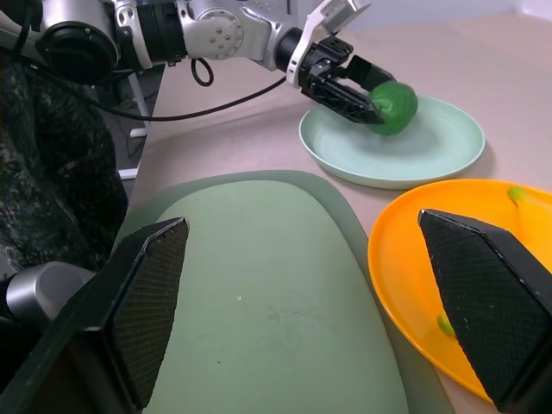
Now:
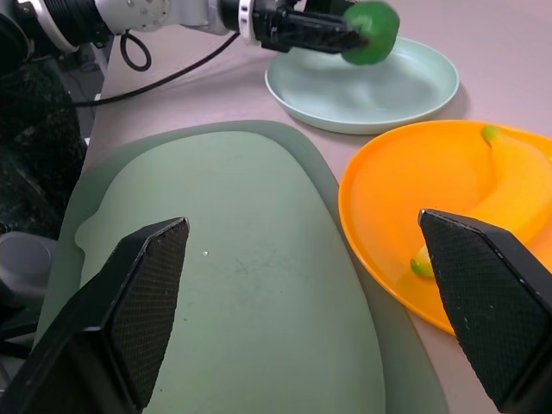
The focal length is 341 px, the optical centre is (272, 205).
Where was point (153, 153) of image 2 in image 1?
[191, 197]
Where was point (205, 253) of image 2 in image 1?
[239, 298]
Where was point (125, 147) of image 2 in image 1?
[168, 189]
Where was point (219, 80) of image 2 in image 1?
[254, 130]
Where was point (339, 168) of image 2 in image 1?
[368, 221]
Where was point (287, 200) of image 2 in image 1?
[318, 250]
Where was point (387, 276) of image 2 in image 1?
[416, 333]
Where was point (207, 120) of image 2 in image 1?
[242, 167]
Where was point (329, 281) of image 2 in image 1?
[357, 333]
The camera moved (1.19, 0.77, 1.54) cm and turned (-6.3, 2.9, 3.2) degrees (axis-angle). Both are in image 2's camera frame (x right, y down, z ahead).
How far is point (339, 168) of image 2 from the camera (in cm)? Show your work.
In image 1: (368, 221)
Lens distortion: small
Without the rotation = (368, 221) rotated by (6.3, -2.9, -3.2) degrees = (349, 179)
Shift in y = 179 − 168 = 11 px
Pixels from centre = 179 − 205 = -26 px
Depth = (focal length × move down − pixels from centre × move ahead) / shift = (341 × 0.77 − (-26) × 1.54) / 11 = (262.57 − (-40.04)) / 11 = 302.61 / 11 = 27.5 cm
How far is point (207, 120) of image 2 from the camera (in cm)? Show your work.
In image 1: (242, 167)
Lens distortion: small
Without the rotation = (242, 167) rotated by (6.3, -2.9, -3.2) degrees = (221, 130)
Shift in x = 221 − 207 = 14 px
Pixels from centre = 221 − 272 = -51 px
Depth = (focal length × move right − pixels from centre × move ahead) / shift = (341 × 1.19 − (-51) × 1.54) / 14 = (405.79 − (-78.54)) / 14 = 484.33 / 14 = 34.6 cm
